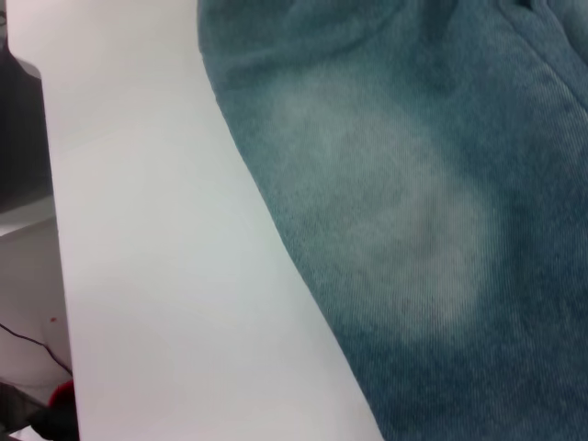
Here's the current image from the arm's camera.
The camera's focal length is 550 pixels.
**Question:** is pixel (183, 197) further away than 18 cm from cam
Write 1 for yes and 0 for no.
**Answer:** 1

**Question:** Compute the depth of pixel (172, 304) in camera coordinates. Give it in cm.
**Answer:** Estimated at 27 cm.

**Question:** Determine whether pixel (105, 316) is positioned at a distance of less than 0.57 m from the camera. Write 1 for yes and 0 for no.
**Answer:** 1

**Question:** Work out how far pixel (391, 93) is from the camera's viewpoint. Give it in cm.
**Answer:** 31 cm.

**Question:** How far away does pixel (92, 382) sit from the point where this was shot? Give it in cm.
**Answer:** That's 26 cm.

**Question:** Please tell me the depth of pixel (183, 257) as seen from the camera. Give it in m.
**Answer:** Close to 0.29 m.

